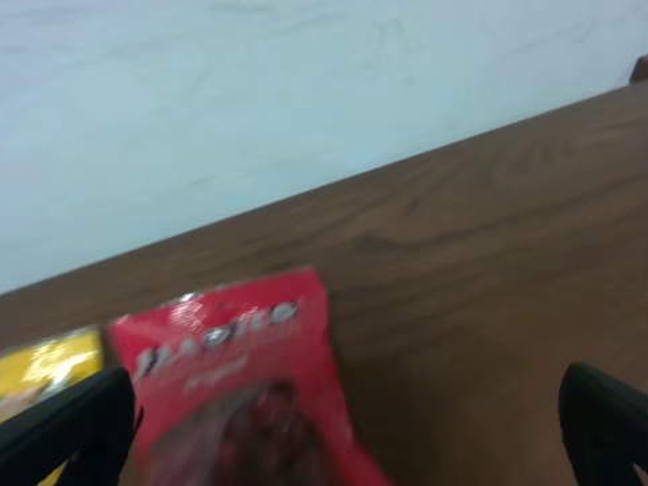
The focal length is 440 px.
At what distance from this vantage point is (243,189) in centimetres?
34.2

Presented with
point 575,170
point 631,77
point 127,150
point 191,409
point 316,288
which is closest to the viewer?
point 191,409

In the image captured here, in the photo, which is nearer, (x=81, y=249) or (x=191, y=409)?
(x=191, y=409)

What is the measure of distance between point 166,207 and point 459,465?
0.823 feet

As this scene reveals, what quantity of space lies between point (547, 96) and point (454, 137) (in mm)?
118

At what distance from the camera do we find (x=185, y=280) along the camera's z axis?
295 millimetres

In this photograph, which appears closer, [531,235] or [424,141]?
[531,235]

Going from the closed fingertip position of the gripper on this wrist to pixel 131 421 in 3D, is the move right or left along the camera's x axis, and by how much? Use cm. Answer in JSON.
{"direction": "left", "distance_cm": 4.6}

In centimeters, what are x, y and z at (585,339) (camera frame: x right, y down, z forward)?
(14.7, 5.4, 24.0)

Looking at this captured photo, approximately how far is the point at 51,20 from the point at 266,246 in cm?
18.0

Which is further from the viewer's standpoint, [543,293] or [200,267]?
[200,267]

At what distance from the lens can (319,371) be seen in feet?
0.73

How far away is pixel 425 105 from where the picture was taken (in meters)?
0.37

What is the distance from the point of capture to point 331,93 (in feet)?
1.09

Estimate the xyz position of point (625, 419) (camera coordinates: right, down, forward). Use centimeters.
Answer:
(5.1, 3.0, 7.1)

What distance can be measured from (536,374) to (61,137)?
311mm

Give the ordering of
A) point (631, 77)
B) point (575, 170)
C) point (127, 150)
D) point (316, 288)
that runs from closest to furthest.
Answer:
point (316, 288), point (127, 150), point (575, 170), point (631, 77)

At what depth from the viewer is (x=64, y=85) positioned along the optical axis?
10.36 inches

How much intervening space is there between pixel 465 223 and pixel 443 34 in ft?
0.52

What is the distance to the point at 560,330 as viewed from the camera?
245 mm

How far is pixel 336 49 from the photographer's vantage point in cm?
31.6

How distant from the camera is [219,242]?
31.9cm

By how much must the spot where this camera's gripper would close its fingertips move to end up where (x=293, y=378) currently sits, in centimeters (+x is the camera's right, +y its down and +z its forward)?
(-1.8, 3.1, 11.8)

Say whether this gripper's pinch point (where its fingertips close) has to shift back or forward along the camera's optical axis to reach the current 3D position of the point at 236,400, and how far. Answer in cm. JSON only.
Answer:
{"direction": "forward", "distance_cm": 10.6}

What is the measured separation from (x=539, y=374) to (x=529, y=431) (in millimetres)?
33

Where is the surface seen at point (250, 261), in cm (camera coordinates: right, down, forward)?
(-5.0, 1.2, 30.3)

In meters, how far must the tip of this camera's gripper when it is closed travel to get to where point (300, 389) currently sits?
0.12
